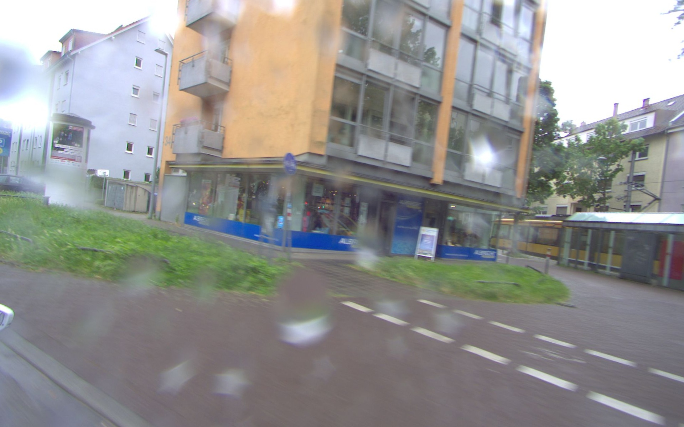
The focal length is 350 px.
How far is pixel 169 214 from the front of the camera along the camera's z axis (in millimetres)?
18127

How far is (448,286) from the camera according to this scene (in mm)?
8435

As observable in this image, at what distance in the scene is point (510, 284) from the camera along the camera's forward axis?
9.23m

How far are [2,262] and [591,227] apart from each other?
22.7 meters

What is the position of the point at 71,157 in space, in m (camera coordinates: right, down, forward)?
(-11.61, -2.69, 14.99)

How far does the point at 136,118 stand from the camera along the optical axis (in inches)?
1407

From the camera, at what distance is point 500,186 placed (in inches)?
596

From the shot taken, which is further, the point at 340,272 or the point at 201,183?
the point at 201,183

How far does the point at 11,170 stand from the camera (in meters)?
53.7

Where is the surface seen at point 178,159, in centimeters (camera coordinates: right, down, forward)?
(-736, -271, 1566)

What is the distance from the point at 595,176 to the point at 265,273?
3885cm

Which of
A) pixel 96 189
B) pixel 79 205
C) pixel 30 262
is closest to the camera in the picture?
pixel 30 262

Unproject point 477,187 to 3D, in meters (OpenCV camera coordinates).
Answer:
(5.51, -1.42, 14.44)

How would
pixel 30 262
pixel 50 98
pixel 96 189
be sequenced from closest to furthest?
pixel 30 262
pixel 96 189
pixel 50 98

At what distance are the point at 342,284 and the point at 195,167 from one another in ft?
31.2

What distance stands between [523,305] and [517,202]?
8704 mm

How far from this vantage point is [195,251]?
7.45 metres

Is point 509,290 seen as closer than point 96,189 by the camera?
Yes

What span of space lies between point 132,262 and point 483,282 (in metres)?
7.70

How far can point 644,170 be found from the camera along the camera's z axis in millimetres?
32897

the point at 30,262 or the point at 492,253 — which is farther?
the point at 492,253

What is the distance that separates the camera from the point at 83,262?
19.8 feet

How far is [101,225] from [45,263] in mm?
5176
